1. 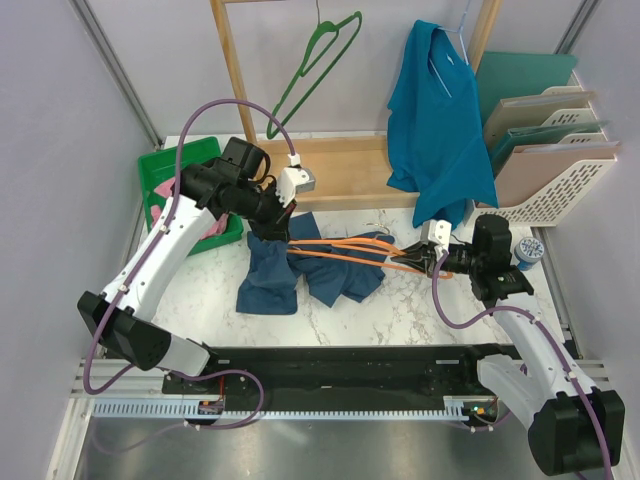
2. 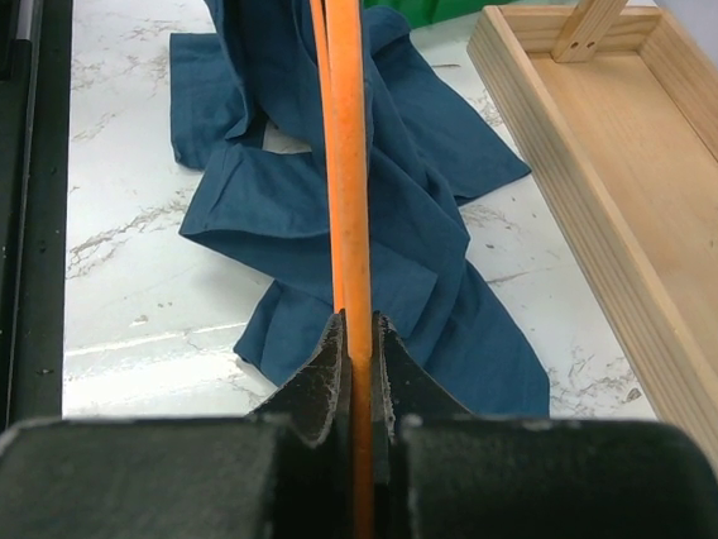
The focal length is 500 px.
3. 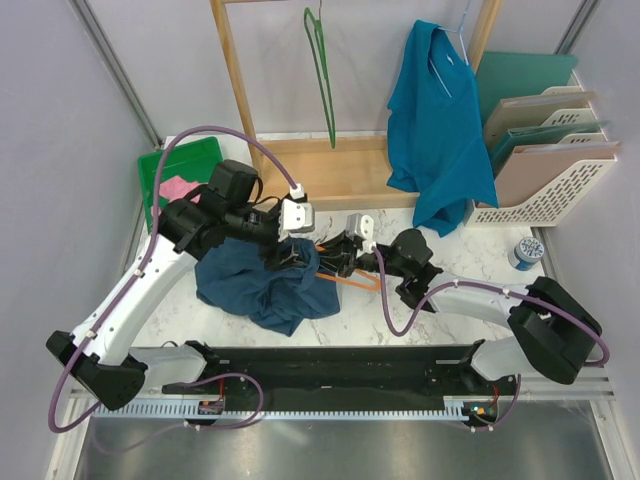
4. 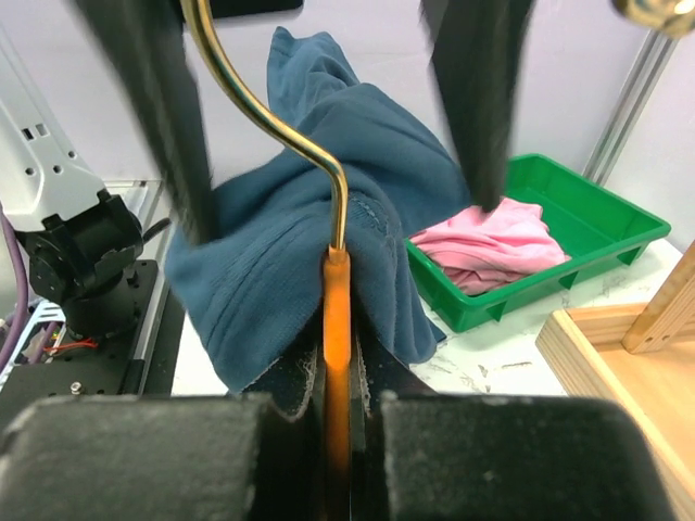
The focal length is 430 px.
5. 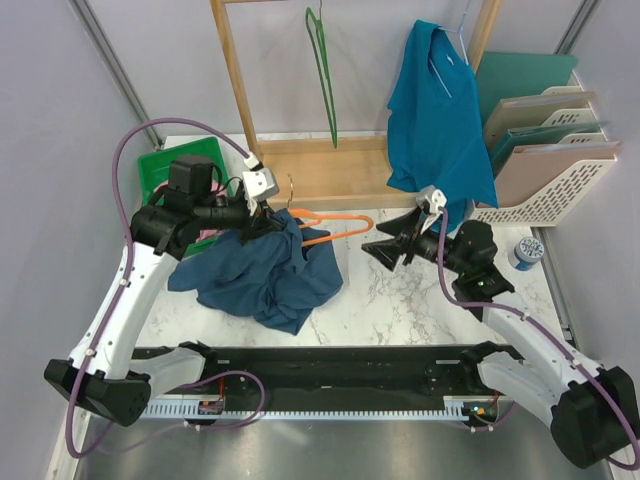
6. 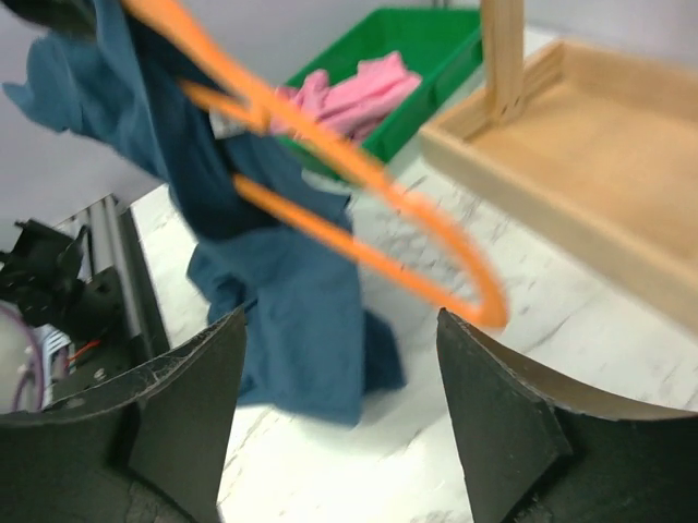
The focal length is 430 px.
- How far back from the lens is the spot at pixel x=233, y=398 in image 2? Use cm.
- 31.7 centimeters
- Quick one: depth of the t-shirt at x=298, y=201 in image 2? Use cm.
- 30.6 centimeters
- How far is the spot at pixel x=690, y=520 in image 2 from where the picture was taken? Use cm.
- 3.0 centimeters
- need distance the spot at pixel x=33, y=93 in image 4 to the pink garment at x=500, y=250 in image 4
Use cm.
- 46.0 centimeters
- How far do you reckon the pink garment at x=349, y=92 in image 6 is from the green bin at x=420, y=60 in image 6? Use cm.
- 16.3 centimeters
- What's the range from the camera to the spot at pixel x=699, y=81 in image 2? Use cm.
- 50.9 centimeters
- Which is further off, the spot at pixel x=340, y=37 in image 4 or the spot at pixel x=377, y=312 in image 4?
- The spot at pixel x=340, y=37 in image 4
